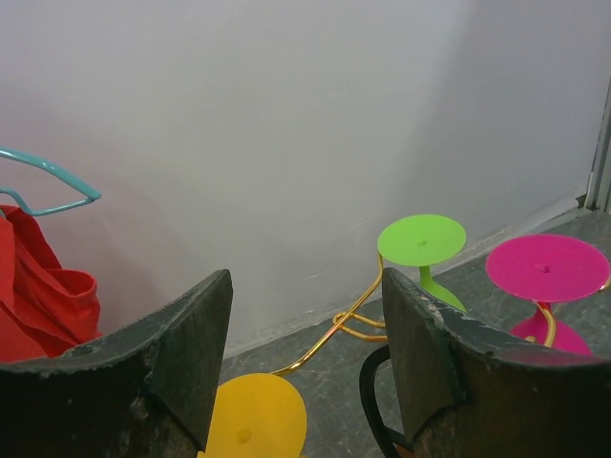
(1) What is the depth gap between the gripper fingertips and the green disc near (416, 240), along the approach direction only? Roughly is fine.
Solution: 122 mm.
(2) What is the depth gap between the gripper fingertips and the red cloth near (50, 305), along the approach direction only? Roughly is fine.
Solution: 83 mm.
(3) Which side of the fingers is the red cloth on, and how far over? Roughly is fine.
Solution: Left 237 mm.
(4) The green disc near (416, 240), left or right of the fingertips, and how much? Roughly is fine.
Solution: Right 97 mm.
